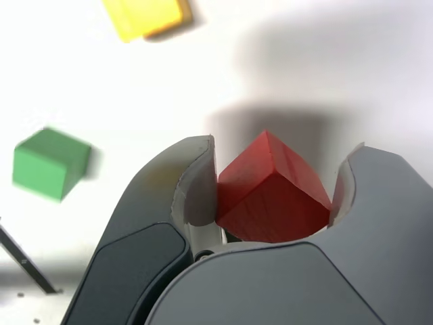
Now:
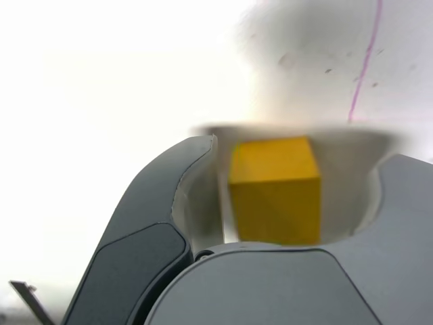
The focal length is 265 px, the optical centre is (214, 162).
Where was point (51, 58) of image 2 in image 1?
out of view
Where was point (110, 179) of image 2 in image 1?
[24, 50]
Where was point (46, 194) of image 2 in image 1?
out of view
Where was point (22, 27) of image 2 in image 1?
out of view
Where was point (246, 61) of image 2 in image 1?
out of view
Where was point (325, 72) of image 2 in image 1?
out of view
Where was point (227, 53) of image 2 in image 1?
out of view
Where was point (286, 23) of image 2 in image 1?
out of view
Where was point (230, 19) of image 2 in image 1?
out of view
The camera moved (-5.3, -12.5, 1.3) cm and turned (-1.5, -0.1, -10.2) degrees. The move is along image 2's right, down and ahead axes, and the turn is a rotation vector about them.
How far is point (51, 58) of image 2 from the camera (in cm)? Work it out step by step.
Match in image 1: out of view, so can't triangulate
Depth by eye ≈ 14.4 cm
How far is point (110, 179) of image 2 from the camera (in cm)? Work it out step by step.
Match in image 1: (24, 50)
Lens distortion: small
Corrected for the turn = (24, 50) rotated by (1.5, 0.1, 10.2) degrees = (46, 9)
Disparity in y = 9 - 179 = -170 px
Pixels from centre = 9 - 162 = -153 px
Depth = (focal length * move down - pixels from centre * move ahead) / disparity = (265 * (-12.5) - (-153) * 1.3) / (-170) = (-3312.5 - (-198.9)) / (-170) = -3113.6 / (-170) = 18.3 cm
